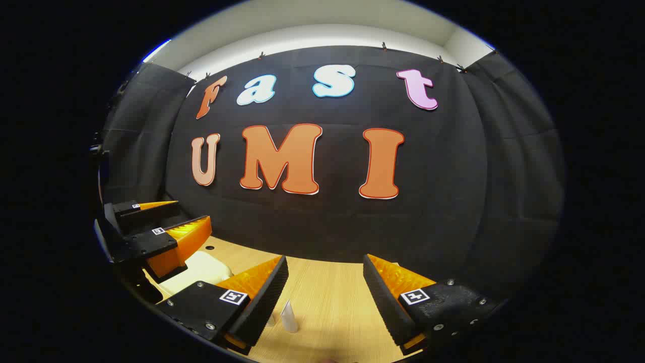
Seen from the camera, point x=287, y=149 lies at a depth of 63.2 centimetres.
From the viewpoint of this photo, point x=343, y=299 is 44.2 centimetres away.
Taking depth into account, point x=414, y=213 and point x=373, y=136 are 39.9 centimetres apart.
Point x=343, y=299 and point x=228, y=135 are 95.3 centimetres apart.
